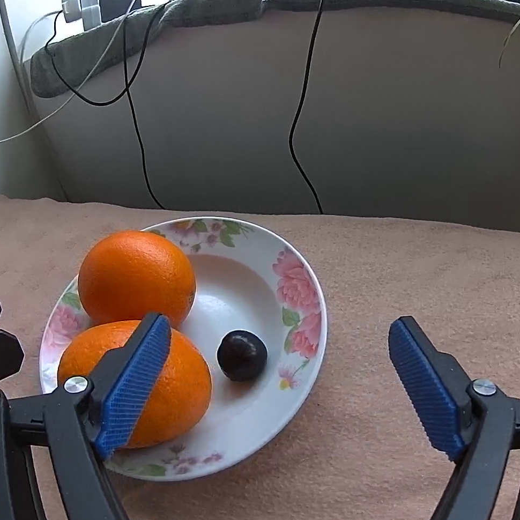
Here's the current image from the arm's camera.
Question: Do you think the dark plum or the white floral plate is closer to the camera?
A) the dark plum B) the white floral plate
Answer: A) the dark plum

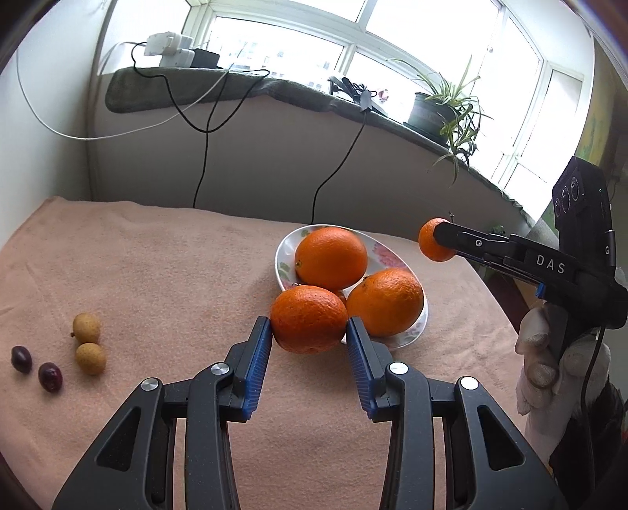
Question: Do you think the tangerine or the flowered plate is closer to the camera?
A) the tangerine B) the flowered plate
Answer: A) the tangerine

